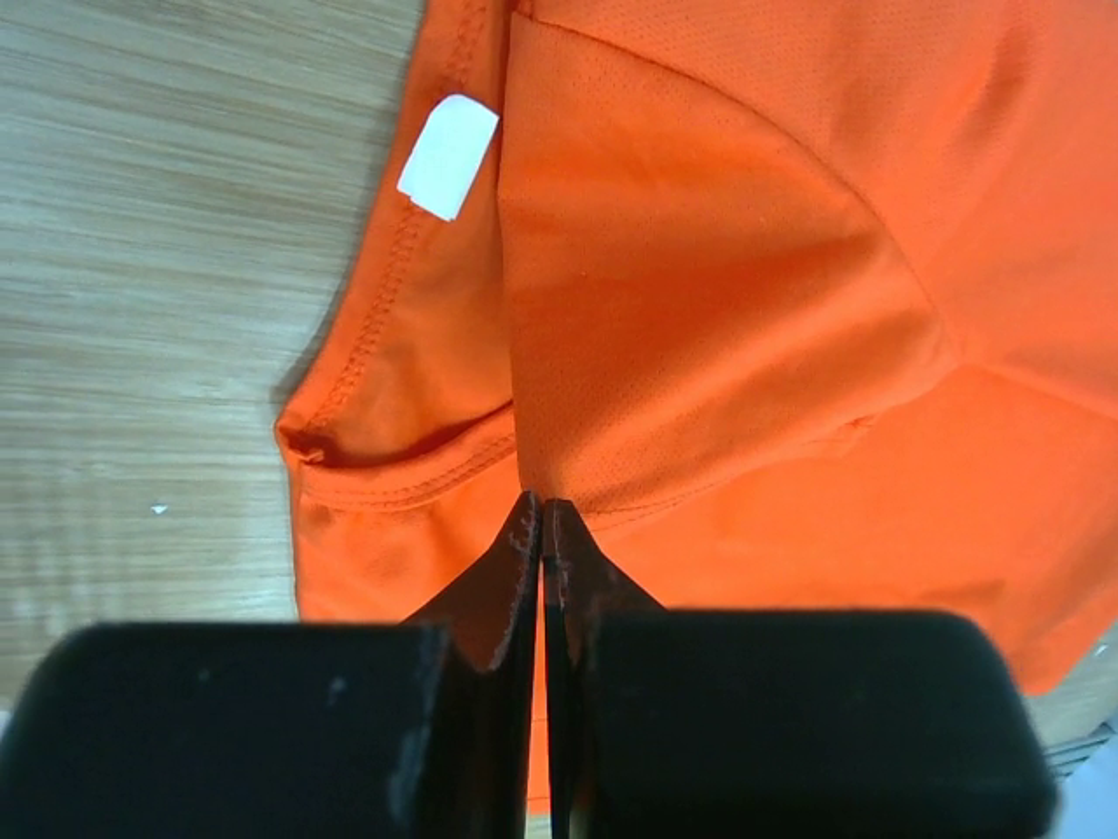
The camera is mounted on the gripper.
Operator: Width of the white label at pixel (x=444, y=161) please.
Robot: 1.6 cm
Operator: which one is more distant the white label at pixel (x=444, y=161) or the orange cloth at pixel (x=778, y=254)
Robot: The orange cloth
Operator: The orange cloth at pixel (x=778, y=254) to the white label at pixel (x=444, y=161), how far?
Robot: 10.2 cm
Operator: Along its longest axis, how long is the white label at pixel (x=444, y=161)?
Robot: 2.7 cm
